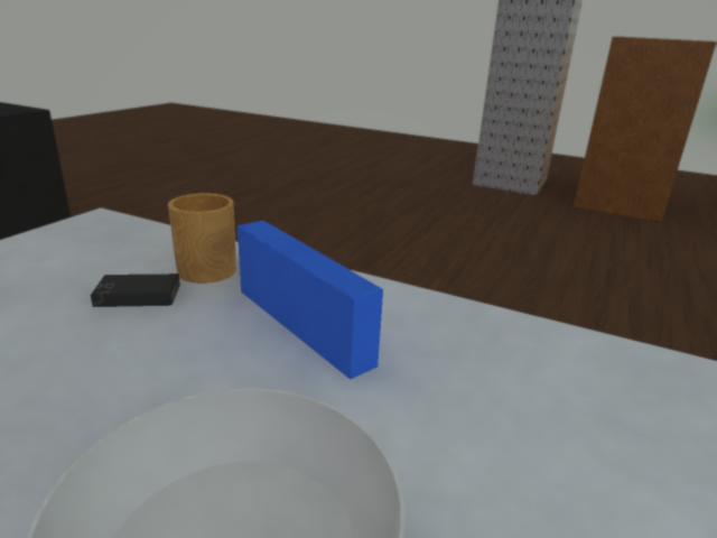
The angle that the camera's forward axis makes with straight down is 65°.
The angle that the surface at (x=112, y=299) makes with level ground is 88°.
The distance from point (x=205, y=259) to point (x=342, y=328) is 15 cm.
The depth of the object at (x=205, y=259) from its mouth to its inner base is 5 cm.
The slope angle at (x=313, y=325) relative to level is 90°.
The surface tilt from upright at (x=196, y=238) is 0°.
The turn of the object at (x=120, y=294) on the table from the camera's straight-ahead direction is 82°.
